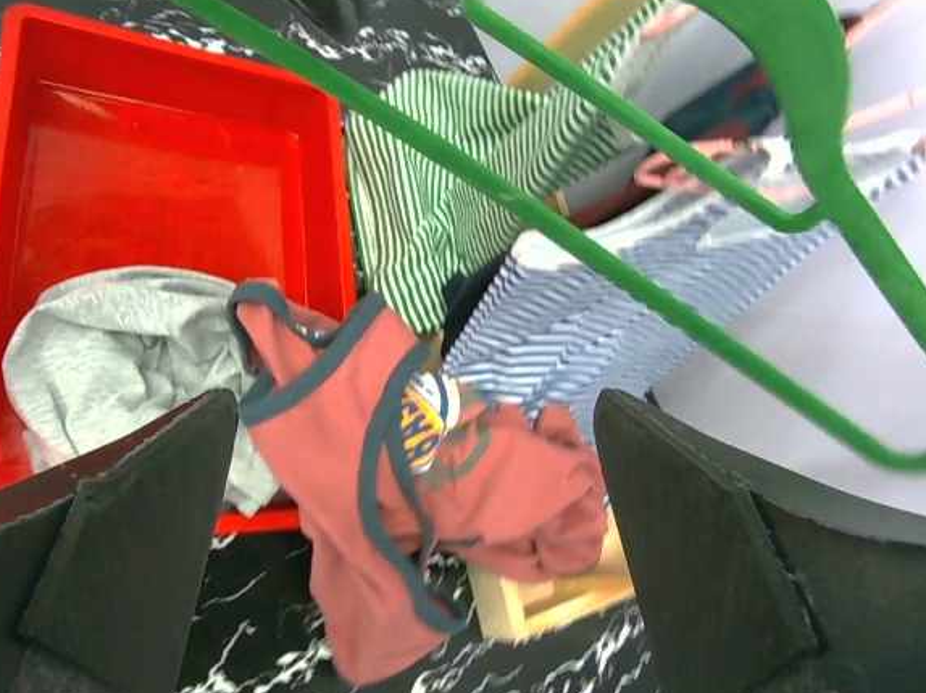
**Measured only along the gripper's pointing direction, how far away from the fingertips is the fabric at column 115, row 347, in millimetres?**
213 millimetres

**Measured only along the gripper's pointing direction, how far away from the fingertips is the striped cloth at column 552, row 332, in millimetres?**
247 millimetres

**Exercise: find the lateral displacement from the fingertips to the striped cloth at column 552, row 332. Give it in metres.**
right 0.111 metres

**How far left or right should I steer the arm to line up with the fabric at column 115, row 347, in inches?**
left 9.0 inches

